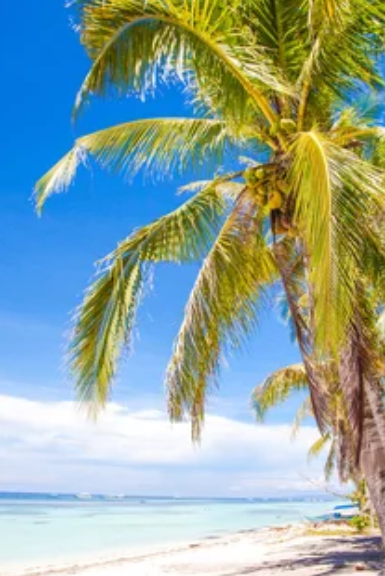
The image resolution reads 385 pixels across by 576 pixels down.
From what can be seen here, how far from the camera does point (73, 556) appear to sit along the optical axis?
64.9 feet

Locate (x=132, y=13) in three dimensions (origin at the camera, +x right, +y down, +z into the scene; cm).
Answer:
(-48, -233, 530)

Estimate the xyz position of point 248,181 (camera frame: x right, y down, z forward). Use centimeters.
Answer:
(60, -111, 626)

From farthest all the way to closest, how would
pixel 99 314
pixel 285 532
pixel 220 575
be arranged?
pixel 285 532
pixel 220 575
pixel 99 314

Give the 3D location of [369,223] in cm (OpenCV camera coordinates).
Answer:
(174, -63, 574)

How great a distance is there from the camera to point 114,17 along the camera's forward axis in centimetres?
529

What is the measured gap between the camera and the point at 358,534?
19.4 meters

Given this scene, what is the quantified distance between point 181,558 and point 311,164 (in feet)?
44.9

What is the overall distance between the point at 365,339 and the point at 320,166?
2.01m

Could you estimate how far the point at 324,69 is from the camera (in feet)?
19.7

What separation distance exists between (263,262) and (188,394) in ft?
6.13

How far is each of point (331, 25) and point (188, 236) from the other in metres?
2.73

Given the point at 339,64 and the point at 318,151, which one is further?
the point at 339,64

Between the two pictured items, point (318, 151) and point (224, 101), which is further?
point (224, 101)

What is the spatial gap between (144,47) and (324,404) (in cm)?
400

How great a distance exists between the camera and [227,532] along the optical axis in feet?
107

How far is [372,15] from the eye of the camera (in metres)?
5.76

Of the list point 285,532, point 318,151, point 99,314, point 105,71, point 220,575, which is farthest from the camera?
point 285,532

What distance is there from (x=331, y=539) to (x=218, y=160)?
13986 millimetres

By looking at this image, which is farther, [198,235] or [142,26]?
[198,235]

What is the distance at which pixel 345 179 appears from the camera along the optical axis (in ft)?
15.0

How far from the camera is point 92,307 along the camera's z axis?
6692mm

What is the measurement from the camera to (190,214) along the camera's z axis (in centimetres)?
687
